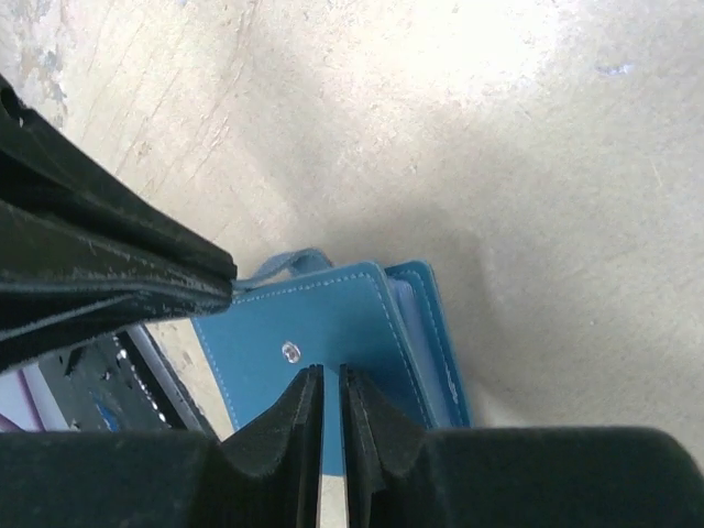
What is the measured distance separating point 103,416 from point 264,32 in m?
0.283

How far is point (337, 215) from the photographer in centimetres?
18.1

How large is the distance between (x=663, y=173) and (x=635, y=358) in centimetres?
4.8

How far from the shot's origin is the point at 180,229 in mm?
135

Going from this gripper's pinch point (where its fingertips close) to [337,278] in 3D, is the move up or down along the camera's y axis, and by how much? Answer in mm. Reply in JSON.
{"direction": "up", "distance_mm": 33}

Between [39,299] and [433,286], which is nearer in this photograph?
[39,299]

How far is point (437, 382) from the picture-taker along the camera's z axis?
0.153 metres

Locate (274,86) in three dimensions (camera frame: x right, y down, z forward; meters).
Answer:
(-0.031, -0.071, 0.191)

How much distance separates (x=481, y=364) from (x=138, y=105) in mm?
220

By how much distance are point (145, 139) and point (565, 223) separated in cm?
21.6

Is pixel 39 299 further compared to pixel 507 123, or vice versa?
pixel 507 123

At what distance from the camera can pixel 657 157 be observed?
0.384ft

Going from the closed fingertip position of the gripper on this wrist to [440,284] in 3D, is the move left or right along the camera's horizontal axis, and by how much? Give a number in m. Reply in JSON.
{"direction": "right", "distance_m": 0.036}

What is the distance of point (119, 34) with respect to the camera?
0.830ft

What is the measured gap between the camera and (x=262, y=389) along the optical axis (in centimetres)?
18.4

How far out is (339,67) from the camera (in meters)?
0.170

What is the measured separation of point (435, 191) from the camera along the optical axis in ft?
0.508

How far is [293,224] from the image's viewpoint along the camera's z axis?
0.196 m

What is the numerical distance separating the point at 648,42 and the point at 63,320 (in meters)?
0.168

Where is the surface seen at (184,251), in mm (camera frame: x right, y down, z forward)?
(-48, -4, 135)

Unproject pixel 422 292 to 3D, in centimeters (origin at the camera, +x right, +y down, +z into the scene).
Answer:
(2.3, 0.9, 15.4)

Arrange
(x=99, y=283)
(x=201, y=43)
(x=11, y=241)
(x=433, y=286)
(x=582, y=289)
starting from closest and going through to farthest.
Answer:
(x=11, y=241), (x=99, y=283), (x=582, y=289), (x=433, y=286), (x=201, y=43)

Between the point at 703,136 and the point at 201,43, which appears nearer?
the point at 703,136

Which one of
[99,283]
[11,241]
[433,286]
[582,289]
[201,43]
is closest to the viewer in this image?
[11,241]

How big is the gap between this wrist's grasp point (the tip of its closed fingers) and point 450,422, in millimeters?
41

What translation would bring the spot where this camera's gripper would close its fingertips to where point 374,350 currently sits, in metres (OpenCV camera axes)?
(0.013, -0.012, -0.003)

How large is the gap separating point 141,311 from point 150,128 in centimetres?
14.7
